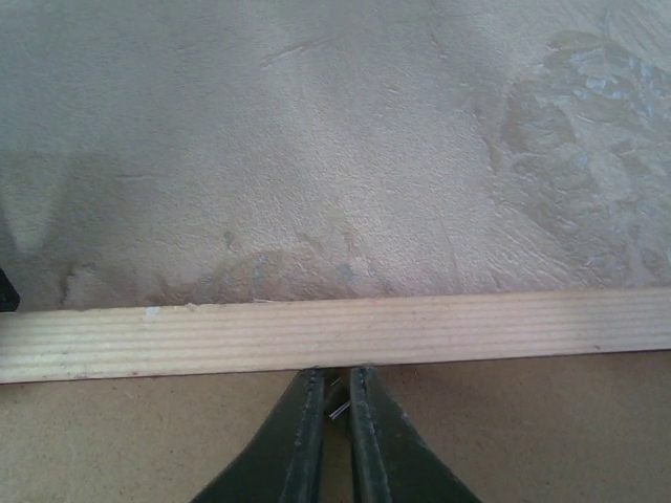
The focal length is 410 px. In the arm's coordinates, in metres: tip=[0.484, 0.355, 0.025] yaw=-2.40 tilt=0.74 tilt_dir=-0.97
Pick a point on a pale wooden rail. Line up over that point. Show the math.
Pale wooden rail: pixel (419, 330)
Where the gripper would land: (336, 391)
Gap right in the picture ≈ 0.016 m
Gap up in the picture ≈ 0.013 m
Picture right, in the arm's axes = (cos(yaw), sin(yaw)) = (cos(-2.40), sin(-2.40)) = (-0.737, -0.675)
Picture up, in the arm's axes = (-sin(yaw), cos(yaw)) = (0.675, -0.737)
Move = gap right * picture right + gap up * picture up = 0.016 * (-0.737, -0.675) + 0.013 * (0.675, -0.737) = (-0.003, -0.020) m
New position = tip + move = (0.484, 0.355) + (-0.003, -0.020) = (0.481, 0.335) m
Distance to move = sqrt((-0.003)^2 + (-0.020)^2) = 0.02022 m
Lined up before the move (within 0.02 m)? 0.02022 >= 0.02, so no
